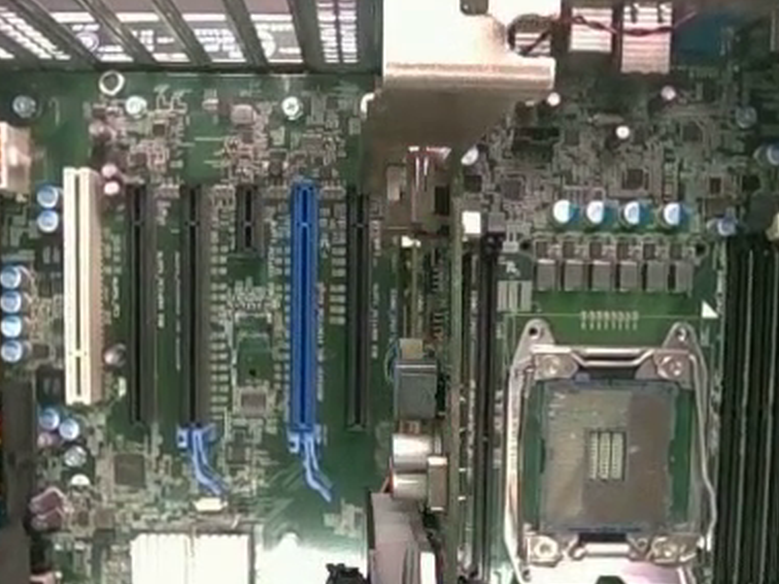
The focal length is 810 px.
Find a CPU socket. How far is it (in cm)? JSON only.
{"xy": [604, 463], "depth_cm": 31.0}
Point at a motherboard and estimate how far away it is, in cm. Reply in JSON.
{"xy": [215, 294], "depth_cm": 30.7}
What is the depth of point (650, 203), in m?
0.305
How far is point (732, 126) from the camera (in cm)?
30.4
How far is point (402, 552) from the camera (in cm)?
14.4
